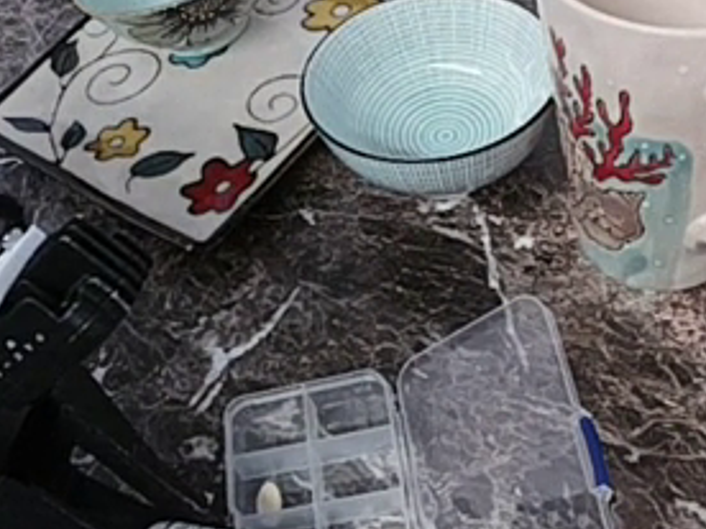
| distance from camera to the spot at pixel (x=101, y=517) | 11 in |
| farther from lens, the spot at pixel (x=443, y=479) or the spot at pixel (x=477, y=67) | The spot at pixel (x=477, y=67) |
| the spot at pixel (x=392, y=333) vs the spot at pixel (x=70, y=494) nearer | The spot at pixel (x=70, y=494) |
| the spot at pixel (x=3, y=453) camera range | 9 in |
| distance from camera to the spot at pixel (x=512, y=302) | 14 in |
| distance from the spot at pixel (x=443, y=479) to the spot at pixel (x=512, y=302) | 3 in |
